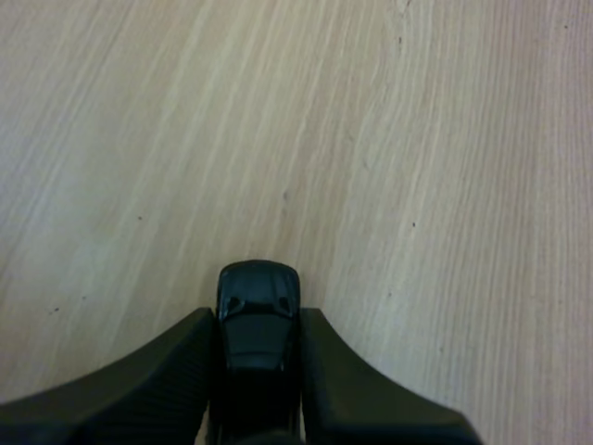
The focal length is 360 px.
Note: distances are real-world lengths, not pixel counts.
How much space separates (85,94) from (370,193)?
11.5 centimetres

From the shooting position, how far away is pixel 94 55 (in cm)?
13.8

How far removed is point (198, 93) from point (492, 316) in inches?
5.71

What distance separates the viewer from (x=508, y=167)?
15.5 cm

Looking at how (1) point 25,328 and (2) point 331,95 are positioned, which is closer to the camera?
(1) point 25,328

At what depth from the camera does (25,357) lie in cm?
11.3

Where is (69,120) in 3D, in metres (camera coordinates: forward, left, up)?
(0.131, 0.084, 0.039)

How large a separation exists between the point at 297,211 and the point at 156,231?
2.04 inches

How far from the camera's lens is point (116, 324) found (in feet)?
0.391

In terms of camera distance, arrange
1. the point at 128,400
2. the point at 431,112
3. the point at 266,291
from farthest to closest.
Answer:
the point at 431,112
the point at 266,291
the point at 128,400

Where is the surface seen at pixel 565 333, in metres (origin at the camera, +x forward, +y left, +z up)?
(0.143, -0.107, -0.043)

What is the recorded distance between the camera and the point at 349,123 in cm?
14.8

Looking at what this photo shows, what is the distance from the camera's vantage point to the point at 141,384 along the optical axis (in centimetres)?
6.5

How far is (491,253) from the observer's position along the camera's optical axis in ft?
0.477

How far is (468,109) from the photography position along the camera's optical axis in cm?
15.8

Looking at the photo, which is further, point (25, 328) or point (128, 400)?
point (25, 328)

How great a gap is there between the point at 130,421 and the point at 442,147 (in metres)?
0.145

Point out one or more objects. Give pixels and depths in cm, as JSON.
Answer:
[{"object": "wooden table", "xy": [417, 139], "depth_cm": 15.1}, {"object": "glossy black toy car", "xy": [258, 288], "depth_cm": 10.8}]
